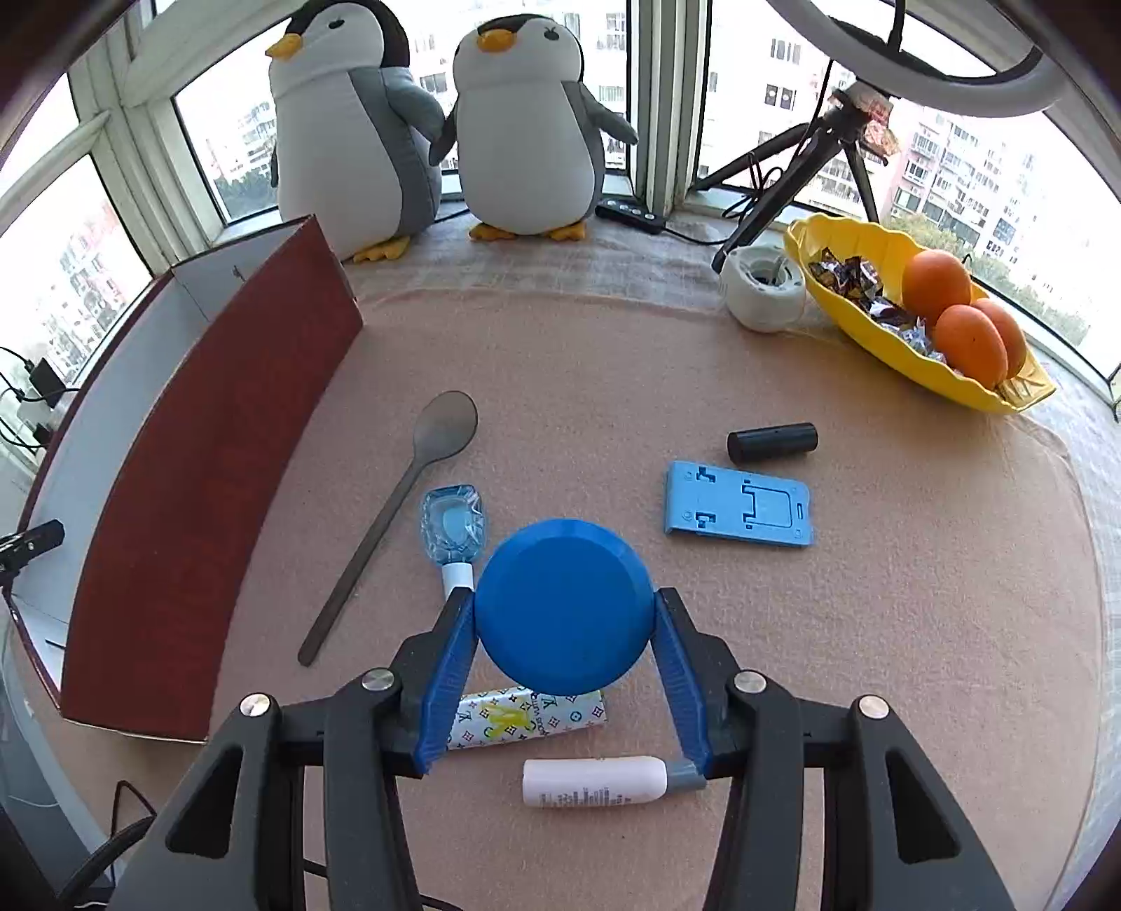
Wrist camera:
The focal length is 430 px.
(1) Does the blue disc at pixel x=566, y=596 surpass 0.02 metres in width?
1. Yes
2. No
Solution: 1
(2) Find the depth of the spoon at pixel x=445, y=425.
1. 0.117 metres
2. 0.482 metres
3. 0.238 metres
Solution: 3
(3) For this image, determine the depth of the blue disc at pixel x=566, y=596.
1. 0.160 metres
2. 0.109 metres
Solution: 2
